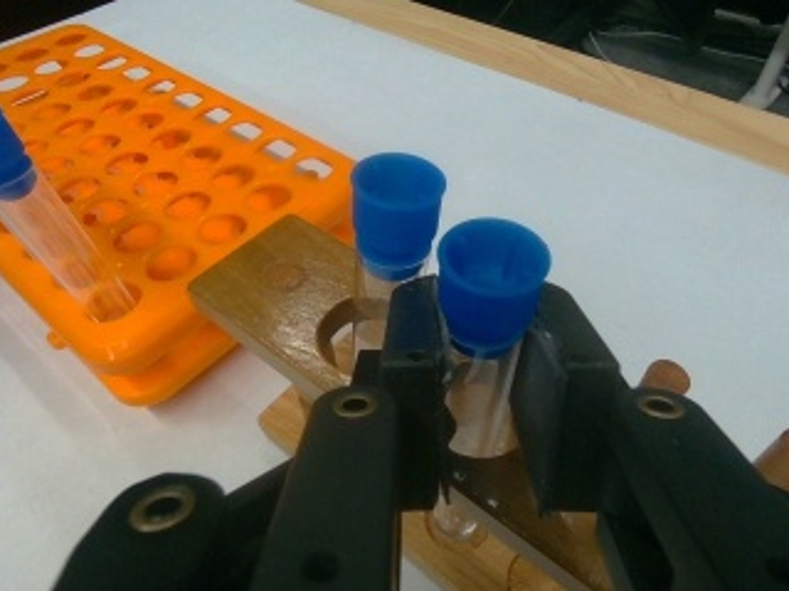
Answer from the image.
Any idea how wide the blue cap at column 494, row 257 is (mm)? 15 millimetres
The blue cap at column 494, row 257 — how long is it (mm)? 21 millimetres
Find the distance between the blue cap at column 494, row 257 and the camera. I need it in mm. 83 millimetres
